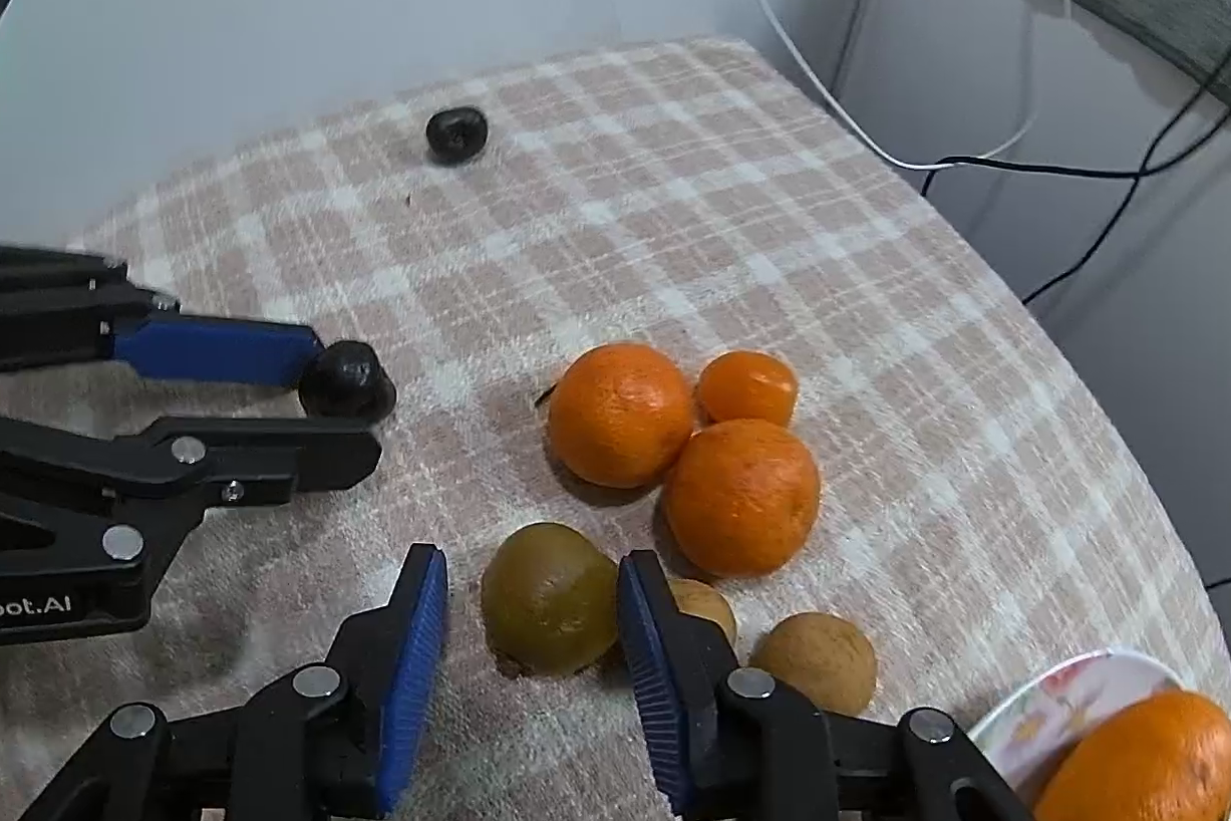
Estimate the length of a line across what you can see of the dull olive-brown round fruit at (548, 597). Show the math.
Actual size ≈ 3.4 cm
Edges: (547, 676), (550, 522)
Size in the image = √((550 - 547)² + (676 - 522)²) = 154 px
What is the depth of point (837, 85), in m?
0.398
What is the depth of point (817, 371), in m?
0.184
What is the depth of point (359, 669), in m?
0.082
